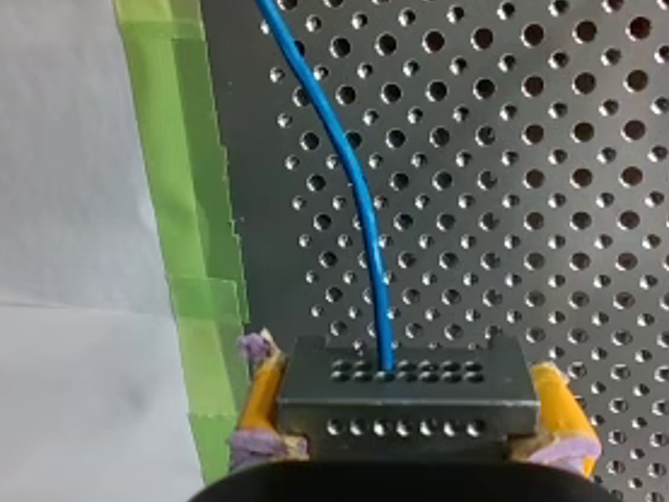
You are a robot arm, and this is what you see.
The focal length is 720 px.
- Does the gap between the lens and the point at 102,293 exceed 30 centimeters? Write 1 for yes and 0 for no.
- 1
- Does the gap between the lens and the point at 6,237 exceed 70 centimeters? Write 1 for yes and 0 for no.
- 0
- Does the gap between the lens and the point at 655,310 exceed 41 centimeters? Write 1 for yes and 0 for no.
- 0
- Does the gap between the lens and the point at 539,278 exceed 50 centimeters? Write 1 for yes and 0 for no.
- 0
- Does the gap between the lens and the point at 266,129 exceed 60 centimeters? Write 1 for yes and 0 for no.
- 0
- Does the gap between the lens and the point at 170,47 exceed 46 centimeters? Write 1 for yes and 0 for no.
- 0
